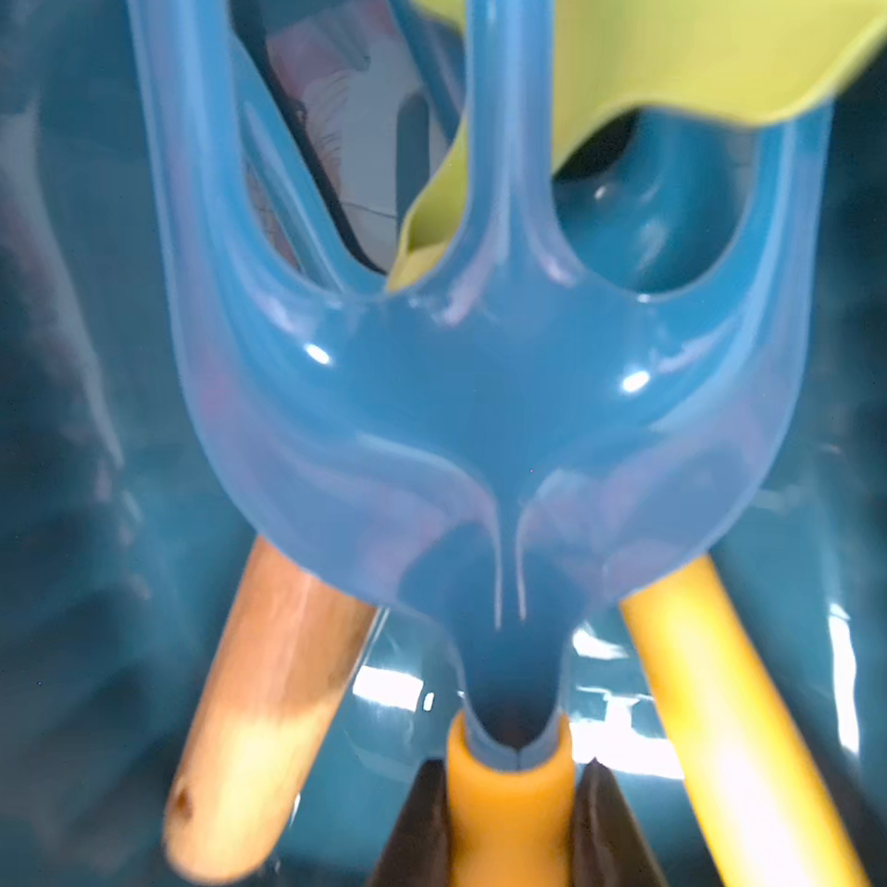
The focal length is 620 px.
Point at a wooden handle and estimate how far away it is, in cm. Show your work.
Location: (296, 627)
Opposite edges: (201, 700), (321, 742)
Span in pixels = √((321 - 201)² + (742 - 700)²) = 127 px
True span ≈ 2.4 cm
Depth = focal length × true span / span in pixels = 620 × 2.4 / 127 = 11.7 cm
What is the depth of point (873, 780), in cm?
13.0
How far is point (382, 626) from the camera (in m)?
0.13
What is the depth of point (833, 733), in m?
0.13
